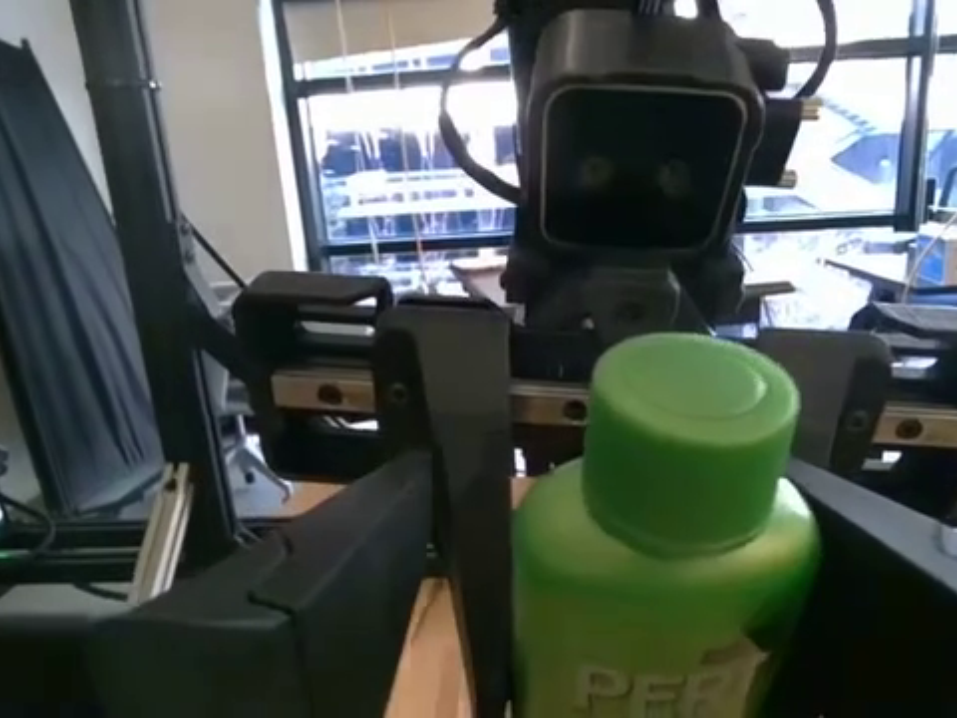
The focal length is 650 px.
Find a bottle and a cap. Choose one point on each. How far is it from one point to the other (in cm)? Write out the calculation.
Bottle: at (666, 537), depth: about 6.5 cm
Cap: at (692, 399), depth: about 6.4 cm
Offset across the image: about 1.4 cm
Depth offset = 6.5 - 6.4 = 0.1 cm
Straight-line distance = sqrt(offset across the image^2 + depth offset^2) = sqrt(1.4^2 + 0.1^2) = 1.4 cm
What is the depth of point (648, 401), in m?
0.063
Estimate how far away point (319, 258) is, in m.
3.355
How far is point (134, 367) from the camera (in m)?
2.595
